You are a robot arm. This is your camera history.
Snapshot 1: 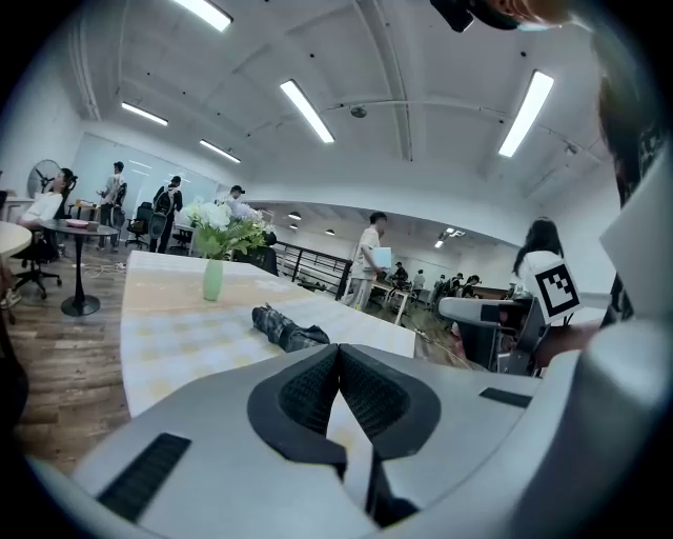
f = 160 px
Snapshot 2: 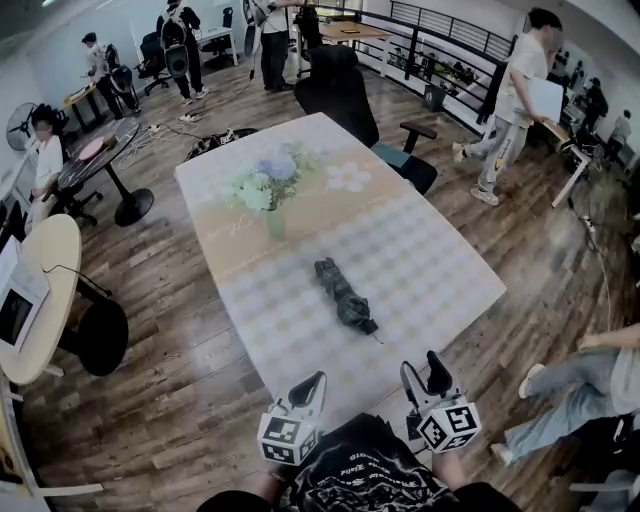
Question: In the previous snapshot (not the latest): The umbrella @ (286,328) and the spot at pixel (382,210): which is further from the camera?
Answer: Probably the spot at pixel (382,210).

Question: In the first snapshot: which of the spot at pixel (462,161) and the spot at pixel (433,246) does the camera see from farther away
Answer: The spot at pixel (433,246).

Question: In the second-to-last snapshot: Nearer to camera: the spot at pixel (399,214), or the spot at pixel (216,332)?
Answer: The spot at pixel (216,332) is closest.

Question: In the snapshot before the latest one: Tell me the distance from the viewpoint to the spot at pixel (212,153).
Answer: It's roughly 3.85 m from the lens.

